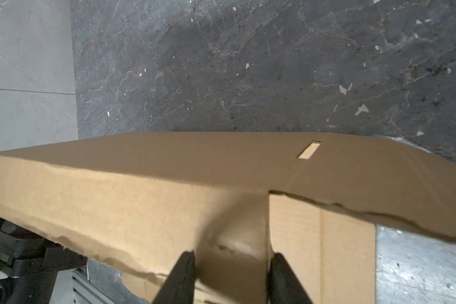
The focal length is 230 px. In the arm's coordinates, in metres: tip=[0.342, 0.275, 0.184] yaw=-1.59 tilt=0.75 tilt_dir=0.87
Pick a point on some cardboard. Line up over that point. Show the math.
Cardboard: pixel (187, 208)
Where the gripper would land: (229, 263)
Error right in the image ≈ -0.013 m
Error up in the image ≈ 0.021 m
Image right, in the arm's axes = (cos(yaw), sin(yaw)) = (cos(-1.59), sin(-1.59)) = (-0.019, -1.000)
Image up, in the arm's axes = (-sin(yaw), cos(yaw)) = (1.000, -0.019)
Move = error right × image right + error up × image up = -0.013 × (-0.019, -1.000) + 0.021 × (1.000, -0.019) = (0.021, 0.013) m
Target = tip + move = (0.342, 0.275) + (0.021, 0.013) = (0.363, 0.288) m
Distance to move = √(0.021² + 0.013²) = 0.025 m
Lined up to begin with (within 0.02 m)? 0.025 ≥ 0.02, so no
